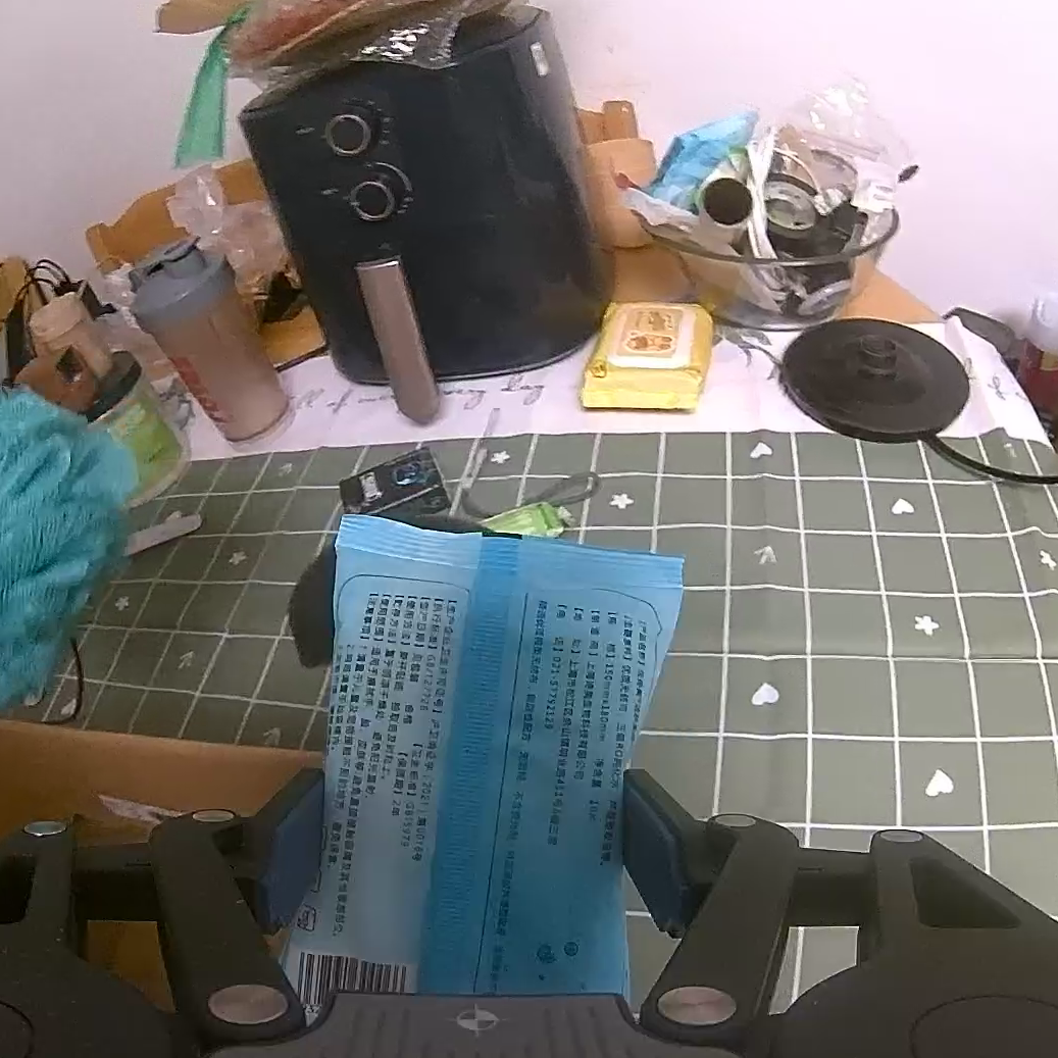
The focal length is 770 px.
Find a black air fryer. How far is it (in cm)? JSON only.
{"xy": [446, 232], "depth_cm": 51.9}
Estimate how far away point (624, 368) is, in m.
0.542
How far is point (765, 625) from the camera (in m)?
0.418
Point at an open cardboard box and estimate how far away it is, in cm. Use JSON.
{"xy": [79, 783], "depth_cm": 32.7}
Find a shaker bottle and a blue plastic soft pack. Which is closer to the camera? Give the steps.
Shaker bottle: pixel (211, 354), depth ≈ 58.7 cm
Blue plastic soft pack: pixel (487, 711), depth ≈ 13.5 cm
Depths: 13.5 < 58.7
Answer: blue plastic soft pack
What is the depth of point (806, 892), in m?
0.084
